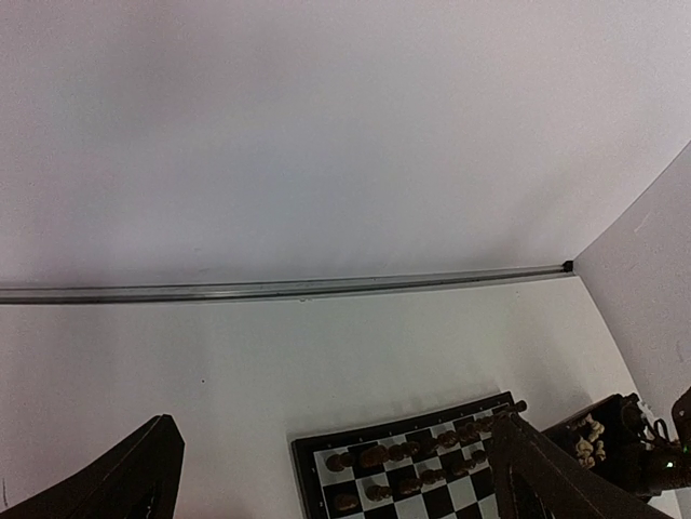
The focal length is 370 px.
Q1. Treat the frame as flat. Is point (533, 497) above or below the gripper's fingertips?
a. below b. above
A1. a. below

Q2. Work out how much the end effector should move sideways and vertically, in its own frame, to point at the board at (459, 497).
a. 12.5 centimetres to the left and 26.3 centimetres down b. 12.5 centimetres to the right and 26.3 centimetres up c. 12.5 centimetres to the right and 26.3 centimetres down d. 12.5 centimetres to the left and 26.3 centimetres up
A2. c. 12.5 centimetres to the right and 26.3 centimetres down

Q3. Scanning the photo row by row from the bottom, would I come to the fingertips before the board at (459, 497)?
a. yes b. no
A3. b. no

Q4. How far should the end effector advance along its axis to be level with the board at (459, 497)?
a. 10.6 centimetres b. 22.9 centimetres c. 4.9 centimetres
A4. a. 10.6 centimetres

